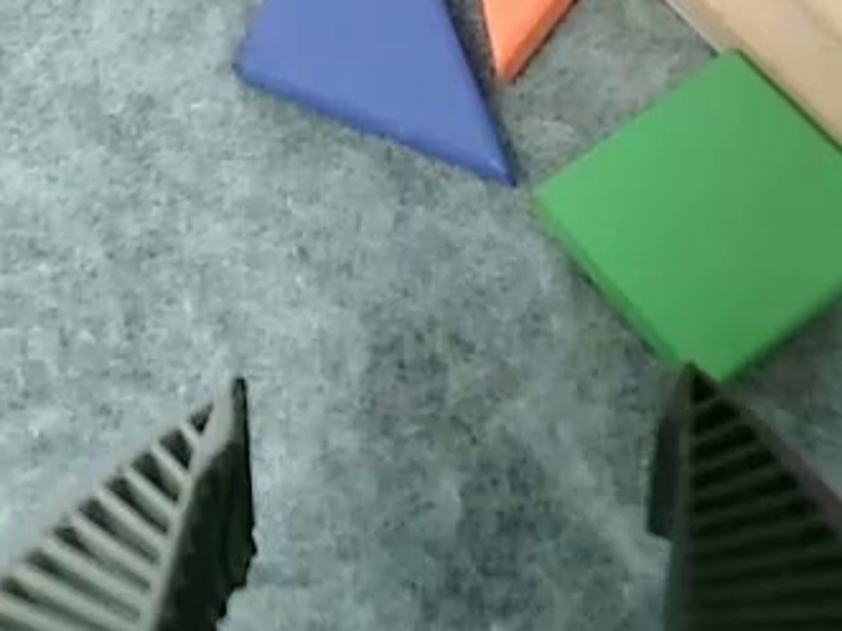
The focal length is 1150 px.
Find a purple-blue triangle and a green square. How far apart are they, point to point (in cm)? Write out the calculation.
Purple-blue triangle: at (354, 36), depth ~ 17.3 cm
Green square: at (721, 220), depth ~ 15.3 cm
Offset across the image ~ 5.6 cm
Depth offset = 17.3 - 15.3 = 2.0 cm
Distance = sqrt(offset across the image**2 + depth offset**2) = sqrt(5.6**2 + 2.0**2) = 5.9 cm
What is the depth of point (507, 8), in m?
0.17
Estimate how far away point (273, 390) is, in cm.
16.7
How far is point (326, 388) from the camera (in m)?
0.17
